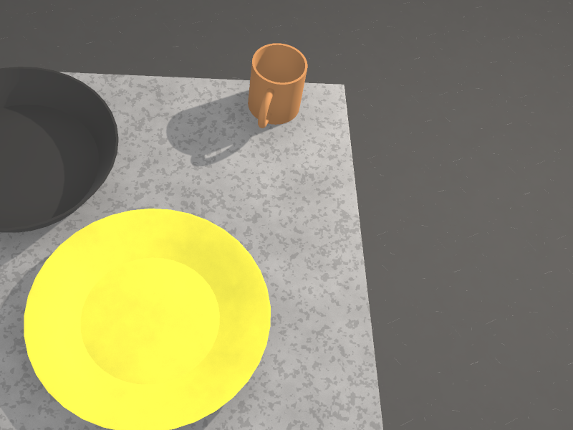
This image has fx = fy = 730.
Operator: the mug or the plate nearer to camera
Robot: The nearer one is the plate.
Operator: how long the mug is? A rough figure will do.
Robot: Estimated 10 cm.
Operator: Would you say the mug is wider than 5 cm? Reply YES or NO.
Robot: YES
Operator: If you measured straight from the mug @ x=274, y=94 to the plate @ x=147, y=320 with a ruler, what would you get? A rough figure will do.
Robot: Around 33 cm.
